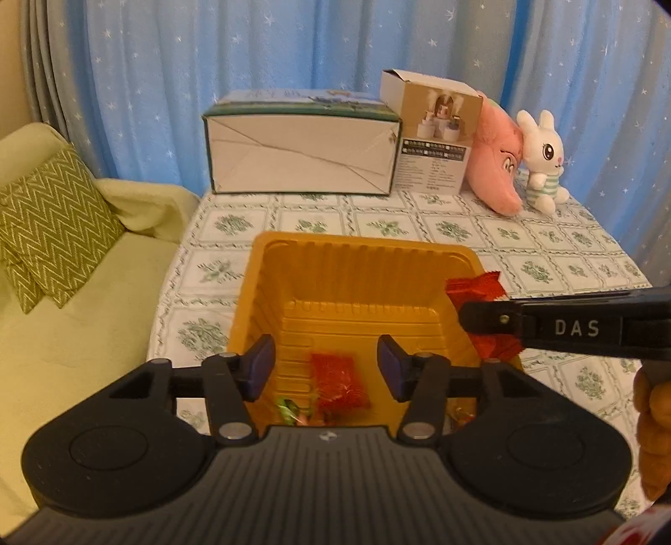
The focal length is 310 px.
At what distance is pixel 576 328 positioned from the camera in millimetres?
89

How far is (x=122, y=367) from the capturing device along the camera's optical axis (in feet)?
1.865

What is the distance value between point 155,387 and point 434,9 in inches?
30.94

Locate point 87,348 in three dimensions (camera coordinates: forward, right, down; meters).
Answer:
(0.575, -0.582, 0.203)

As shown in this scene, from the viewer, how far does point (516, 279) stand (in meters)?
0.351

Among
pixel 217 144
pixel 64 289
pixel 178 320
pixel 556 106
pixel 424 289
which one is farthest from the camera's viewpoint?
pixel 64 289

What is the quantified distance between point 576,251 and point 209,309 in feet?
1.840

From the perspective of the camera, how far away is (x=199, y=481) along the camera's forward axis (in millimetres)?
44

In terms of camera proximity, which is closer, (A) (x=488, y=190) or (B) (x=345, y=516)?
(B) (x=345, y=516)

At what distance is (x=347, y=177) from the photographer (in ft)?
1.464

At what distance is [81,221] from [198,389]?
37.33 inches

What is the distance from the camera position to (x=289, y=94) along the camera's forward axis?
0.462 meters

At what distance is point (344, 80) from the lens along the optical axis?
2.234ft

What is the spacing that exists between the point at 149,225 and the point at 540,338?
3.296ft

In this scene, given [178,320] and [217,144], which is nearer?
[178,320]

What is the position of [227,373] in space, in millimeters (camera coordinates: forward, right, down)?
(88, -30, 33)

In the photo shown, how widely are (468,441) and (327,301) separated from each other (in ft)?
0.847

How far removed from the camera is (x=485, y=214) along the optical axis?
0.458 meters

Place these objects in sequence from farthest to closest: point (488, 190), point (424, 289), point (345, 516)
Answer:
point (488, 190), point (424, 289), point (345, 516)

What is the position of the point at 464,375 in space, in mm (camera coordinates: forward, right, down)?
(87, 43, 34)

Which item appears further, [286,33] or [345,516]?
[286,33]

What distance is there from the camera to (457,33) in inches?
19.91

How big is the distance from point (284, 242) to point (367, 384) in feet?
0.470
